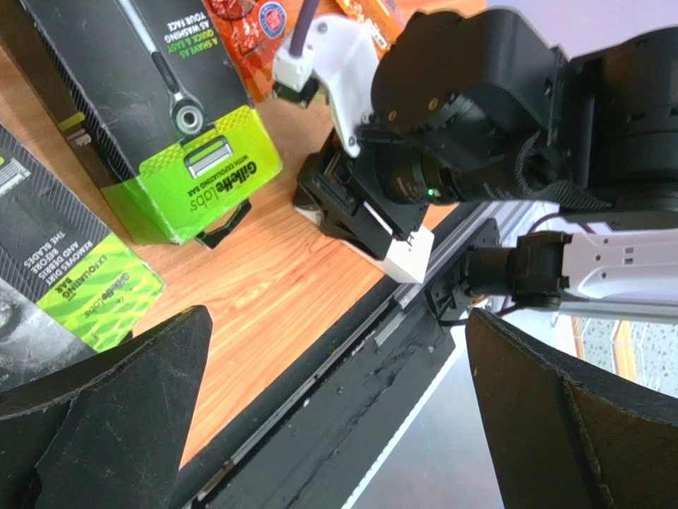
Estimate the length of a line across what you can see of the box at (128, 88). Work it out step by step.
Physical span ≈ 10.7 cm
Opposite edges: (64, 132), (216, 29)
Span in pixels = √((216 - 64)² + (132 - 29)²) = 184 px
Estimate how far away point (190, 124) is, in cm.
26.7
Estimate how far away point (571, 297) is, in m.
0.502
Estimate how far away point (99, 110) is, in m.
0.229
